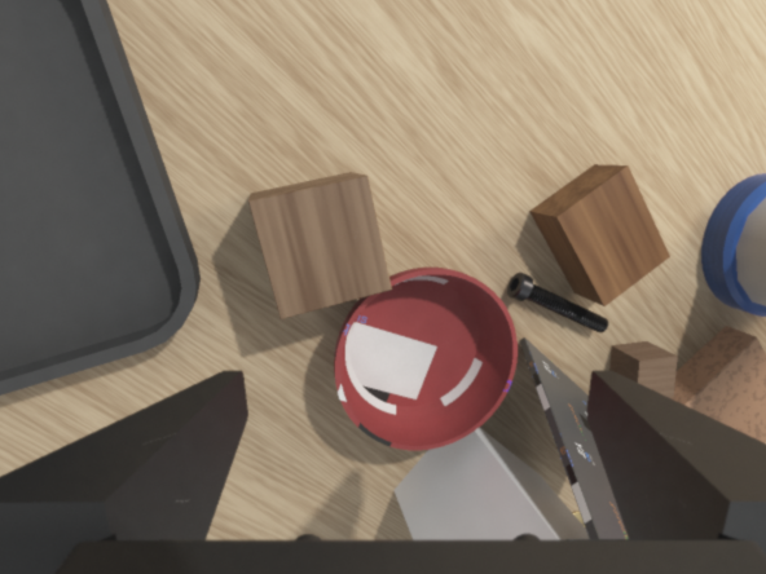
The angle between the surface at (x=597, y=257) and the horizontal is 0 deg.
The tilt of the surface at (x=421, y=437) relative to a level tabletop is 83 deg.
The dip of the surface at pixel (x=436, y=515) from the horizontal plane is 90 deg.
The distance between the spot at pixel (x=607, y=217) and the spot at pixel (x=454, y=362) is 4 inches.
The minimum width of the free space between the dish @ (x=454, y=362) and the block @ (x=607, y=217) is 2 inches.
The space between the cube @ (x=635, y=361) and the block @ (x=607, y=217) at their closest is 2 inches.
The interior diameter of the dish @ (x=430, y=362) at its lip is 3 inches.
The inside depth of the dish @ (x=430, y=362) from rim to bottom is 1 inch.
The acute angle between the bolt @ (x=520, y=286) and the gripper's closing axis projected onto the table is 27 deg.
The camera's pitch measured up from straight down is 19 deg.
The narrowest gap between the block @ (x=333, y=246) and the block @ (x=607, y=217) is 4 inches.
